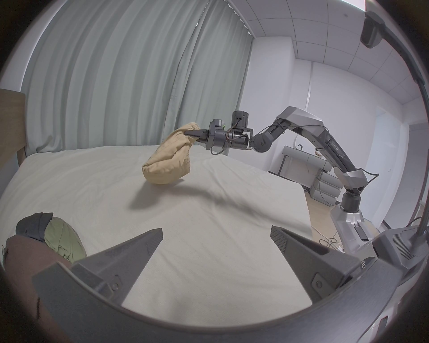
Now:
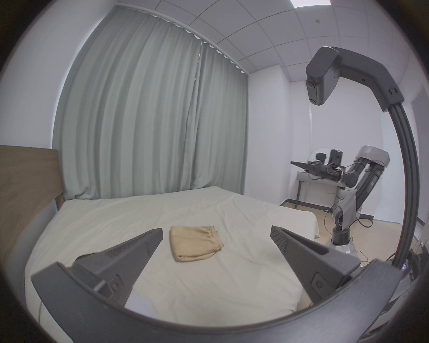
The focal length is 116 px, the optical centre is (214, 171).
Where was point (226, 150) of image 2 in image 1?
[216, 108]
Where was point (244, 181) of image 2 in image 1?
hidden
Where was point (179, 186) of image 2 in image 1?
[159, 138]
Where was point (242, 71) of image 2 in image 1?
[249, 32]
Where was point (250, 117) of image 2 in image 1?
[247, 81]
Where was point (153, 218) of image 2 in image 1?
[125, 168]
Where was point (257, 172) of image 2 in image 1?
hidden
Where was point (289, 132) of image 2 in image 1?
[284, 105]
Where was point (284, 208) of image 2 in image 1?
[273, 175]
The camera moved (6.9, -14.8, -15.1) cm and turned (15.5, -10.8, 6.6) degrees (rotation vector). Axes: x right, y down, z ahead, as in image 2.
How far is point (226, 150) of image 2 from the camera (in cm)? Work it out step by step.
Match in image 1: (216, 108)
Lens distortion: too large to triangulate
Depth ~ 198.7 cm
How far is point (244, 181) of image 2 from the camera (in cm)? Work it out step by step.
Match in image 1: hidden, so can't triangulate
Depth ~ 237.2 cm
